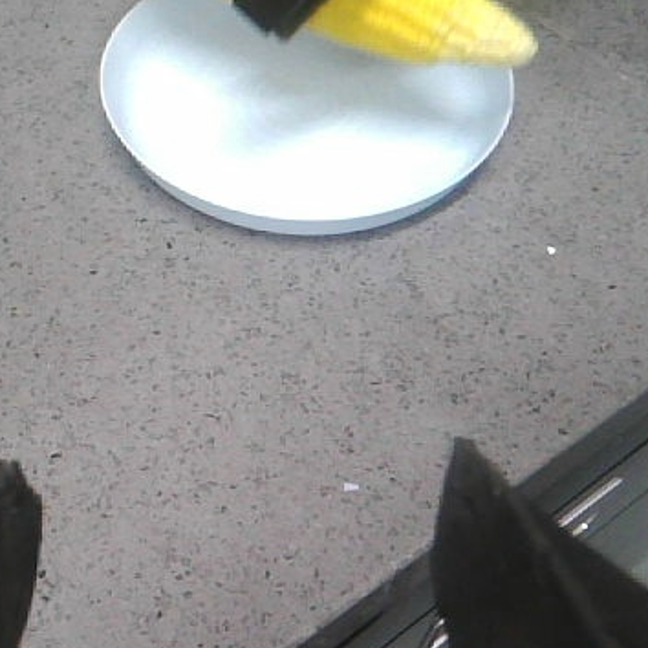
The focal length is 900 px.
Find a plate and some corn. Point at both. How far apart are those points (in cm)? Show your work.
Plate: at (306, 134), depth ≈ 40.1 cm
Corn: at (409, 4), depth ≈ 35.0 cm
Gap in the image plane ≈ 5.3 cm
Depth gap = 40.1 - 35.0 = 5.1 cm
Total distance = √(gap in the image plane² + depth gap²) = √(5.3² + 5.1²) = 7.4 cm
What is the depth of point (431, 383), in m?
0.329
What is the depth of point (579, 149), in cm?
40.2
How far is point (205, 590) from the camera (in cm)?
28.3
